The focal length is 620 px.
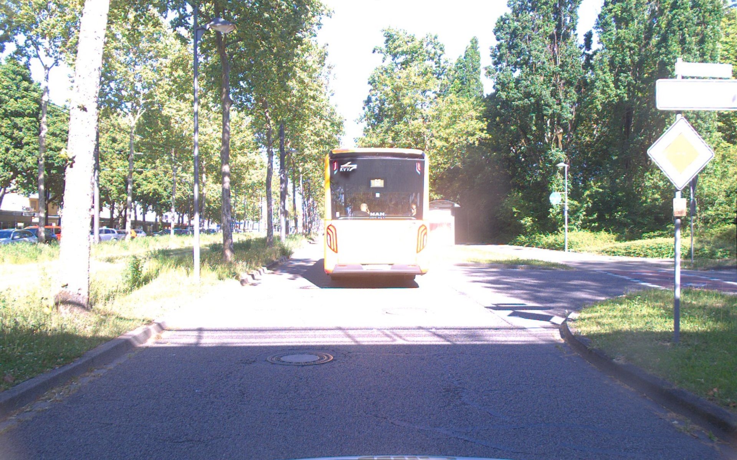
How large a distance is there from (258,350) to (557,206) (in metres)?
32.7

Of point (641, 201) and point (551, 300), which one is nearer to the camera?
point (551, 300)

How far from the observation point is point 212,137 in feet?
184

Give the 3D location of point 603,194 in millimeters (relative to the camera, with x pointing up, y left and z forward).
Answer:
(1715, -13220, 35720)

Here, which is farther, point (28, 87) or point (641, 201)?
point (28, 87)

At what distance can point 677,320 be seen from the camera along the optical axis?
335 inches

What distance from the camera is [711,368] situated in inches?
227

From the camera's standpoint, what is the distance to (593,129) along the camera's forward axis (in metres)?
49.5

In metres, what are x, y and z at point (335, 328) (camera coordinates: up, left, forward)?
(-1.47, 0.58, 9.33)

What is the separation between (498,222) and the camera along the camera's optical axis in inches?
1993

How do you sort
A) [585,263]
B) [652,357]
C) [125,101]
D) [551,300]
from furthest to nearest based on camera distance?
1. [125,101]
2. [585,263]
3. [551,300]
4. [652,357]

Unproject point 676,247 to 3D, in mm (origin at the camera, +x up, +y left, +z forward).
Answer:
(-906, -13271, 27268)

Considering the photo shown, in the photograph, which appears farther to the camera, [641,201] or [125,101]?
[125,101]

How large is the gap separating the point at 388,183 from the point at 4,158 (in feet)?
151

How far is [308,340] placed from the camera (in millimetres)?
8332

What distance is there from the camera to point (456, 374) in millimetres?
6521

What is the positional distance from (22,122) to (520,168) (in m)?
43.5

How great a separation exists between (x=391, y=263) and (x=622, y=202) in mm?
28533

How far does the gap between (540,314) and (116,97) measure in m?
41.9

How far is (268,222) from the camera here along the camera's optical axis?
107ft

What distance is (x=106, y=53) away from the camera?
9004 millimetres

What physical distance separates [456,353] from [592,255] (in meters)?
23.4

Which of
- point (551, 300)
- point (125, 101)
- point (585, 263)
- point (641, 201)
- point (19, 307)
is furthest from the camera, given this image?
point (125, 101)
